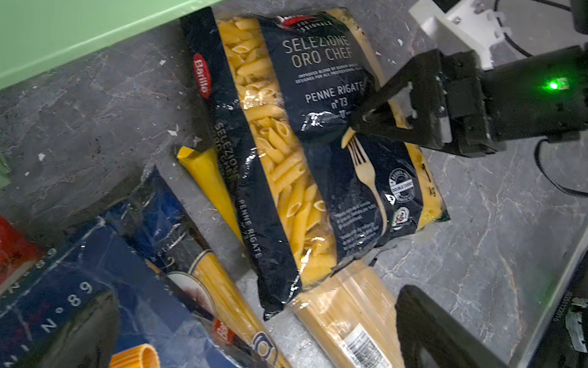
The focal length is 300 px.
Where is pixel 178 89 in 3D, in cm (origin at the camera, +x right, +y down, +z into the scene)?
(-12.2, -9.2, 29.0)

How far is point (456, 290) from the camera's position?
14.03 inches

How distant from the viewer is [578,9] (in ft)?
0.622

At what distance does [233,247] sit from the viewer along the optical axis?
0.281 meters

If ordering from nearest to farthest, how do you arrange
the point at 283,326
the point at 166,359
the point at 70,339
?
the point at 70,339, the point at 166,359, the point at 283,326

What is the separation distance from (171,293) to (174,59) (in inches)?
8.93

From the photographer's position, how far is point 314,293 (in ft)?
0.878

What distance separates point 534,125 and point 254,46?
218mm

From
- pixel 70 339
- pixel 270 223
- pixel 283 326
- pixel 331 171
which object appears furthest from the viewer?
pixel 283 326

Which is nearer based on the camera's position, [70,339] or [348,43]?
[70,339]

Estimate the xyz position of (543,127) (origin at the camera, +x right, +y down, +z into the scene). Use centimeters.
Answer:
(17.1, -3.8, 22.6)

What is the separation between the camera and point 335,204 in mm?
253

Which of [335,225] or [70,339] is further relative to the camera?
[335,225]

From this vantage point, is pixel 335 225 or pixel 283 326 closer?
pixel 335 225

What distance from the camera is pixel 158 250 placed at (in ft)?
0.756

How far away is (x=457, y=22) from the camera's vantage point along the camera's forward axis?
0.260 meters

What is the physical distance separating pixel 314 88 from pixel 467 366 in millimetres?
217

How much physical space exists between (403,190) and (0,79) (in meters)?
0.295

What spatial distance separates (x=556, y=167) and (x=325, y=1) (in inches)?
15.19

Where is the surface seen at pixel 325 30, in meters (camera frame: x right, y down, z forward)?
(0.030, -0.142, 0.283)

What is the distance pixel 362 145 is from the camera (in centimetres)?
27.4

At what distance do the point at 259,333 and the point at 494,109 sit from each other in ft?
0.777

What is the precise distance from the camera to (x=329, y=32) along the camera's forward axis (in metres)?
0.284
